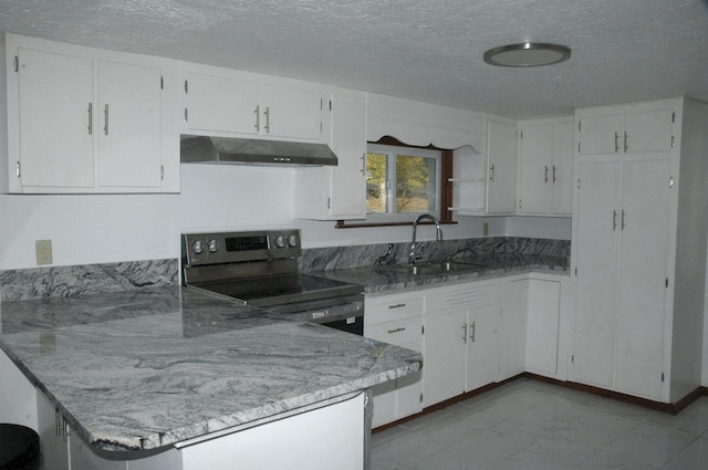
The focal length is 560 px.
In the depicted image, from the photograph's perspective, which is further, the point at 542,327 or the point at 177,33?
the point at 542,327

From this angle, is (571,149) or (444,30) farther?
(571,149)

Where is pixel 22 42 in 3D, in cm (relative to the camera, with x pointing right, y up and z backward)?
(-139, 81, -237)

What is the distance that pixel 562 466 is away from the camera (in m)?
3.03

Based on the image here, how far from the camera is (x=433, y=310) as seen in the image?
365 centimetres

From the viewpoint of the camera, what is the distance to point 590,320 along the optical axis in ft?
13.5

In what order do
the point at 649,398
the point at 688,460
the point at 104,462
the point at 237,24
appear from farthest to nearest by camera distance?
the point at 649,398 > the point at 688,460 > the point at 237,24 > the point at 104,462

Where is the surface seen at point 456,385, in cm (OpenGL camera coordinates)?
(70, -103, -386)

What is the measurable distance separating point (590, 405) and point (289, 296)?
2.38 m

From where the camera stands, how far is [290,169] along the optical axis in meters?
3.63

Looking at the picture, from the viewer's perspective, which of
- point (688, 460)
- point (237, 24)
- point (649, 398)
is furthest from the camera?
point (649, 398)

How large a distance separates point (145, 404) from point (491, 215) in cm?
360

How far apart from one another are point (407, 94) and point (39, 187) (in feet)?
7.24

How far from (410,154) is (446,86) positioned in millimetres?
1082

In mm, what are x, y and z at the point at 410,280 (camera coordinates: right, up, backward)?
(353, -281, -3498)

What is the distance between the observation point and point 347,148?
11.6 feet

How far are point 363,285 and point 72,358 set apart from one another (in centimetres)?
174

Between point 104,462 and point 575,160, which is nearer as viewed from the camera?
point 104,462

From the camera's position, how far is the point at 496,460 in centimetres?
309

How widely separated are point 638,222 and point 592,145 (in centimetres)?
64

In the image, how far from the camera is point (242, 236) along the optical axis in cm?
336

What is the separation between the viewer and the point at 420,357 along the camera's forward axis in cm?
177

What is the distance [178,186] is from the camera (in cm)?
288
